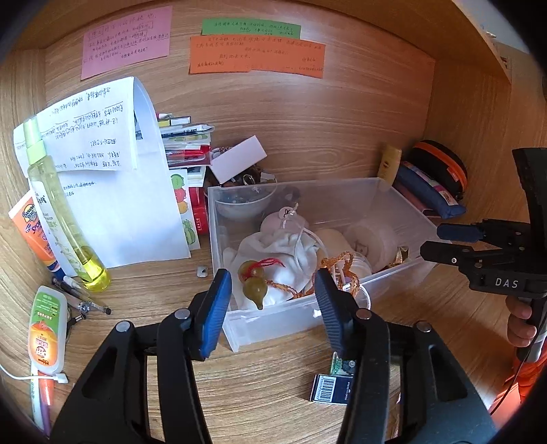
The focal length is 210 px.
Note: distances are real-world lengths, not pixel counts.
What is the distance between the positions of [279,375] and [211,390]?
0.201ft

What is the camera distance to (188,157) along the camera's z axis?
0.199 m

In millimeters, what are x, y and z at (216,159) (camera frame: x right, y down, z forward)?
(-72, -77, 249)

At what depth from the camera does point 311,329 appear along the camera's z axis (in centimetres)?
18.6

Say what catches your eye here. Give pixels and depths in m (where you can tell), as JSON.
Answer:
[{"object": "clear box", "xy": [403, 273]}, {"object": "orange cord", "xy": [337, 263]}, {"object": "little gourd", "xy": [255, 280], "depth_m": 0.139}, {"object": "white cloth bag", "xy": [277, 249], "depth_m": 0.170}]

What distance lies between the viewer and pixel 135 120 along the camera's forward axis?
130mm

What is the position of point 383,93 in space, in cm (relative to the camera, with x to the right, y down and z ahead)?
(22.0, -25.6, 32.2)

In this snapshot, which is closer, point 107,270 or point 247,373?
point 247,373

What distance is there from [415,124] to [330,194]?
343mm

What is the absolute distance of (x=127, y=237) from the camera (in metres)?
0.206

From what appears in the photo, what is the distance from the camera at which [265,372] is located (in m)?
0.149

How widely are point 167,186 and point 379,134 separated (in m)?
0.413

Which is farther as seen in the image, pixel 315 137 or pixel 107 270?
pixel 315 137

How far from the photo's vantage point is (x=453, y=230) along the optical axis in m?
0.167

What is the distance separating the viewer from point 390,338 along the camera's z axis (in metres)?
0.064

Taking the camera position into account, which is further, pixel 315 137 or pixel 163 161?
pixel 315 137

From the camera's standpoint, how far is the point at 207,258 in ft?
0.824

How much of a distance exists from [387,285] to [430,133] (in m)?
0.445
